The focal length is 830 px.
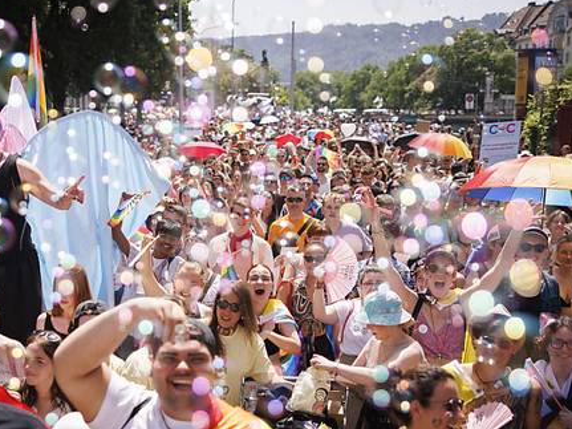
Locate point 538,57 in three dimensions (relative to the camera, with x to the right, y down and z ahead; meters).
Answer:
(10.38, -6.44, 34.09)

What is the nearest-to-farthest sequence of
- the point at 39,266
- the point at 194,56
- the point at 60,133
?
the point at 39,266, the point at 60,133, the point at 194,56

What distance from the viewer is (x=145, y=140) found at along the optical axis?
23.8 meters

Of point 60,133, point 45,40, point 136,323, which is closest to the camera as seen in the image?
point 136,323

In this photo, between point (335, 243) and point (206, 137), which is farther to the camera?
point (206, 137)

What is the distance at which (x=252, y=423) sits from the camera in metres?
2.50

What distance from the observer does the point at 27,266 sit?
482cm

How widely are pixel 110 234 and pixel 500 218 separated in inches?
130

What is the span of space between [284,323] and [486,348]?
5.24ft

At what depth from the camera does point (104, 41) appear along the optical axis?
105 ft

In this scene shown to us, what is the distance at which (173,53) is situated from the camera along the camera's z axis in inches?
1499

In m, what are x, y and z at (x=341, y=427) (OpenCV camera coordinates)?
(0.31, 1.18, 4.60)

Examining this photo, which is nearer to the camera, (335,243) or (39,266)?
(39,266)

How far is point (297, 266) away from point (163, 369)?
3.95m

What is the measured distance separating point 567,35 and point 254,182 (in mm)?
73330

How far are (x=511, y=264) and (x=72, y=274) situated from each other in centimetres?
259

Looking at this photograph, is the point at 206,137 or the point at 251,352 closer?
the point at 251,352

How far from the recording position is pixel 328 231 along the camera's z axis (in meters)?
6.89

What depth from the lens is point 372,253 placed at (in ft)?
24.2

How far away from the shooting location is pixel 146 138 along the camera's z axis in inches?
989

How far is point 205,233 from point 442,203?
295cm

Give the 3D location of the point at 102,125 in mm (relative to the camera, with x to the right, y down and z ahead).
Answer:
(-1366, -663, 6176)

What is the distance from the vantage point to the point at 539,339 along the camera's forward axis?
4425 millimetres
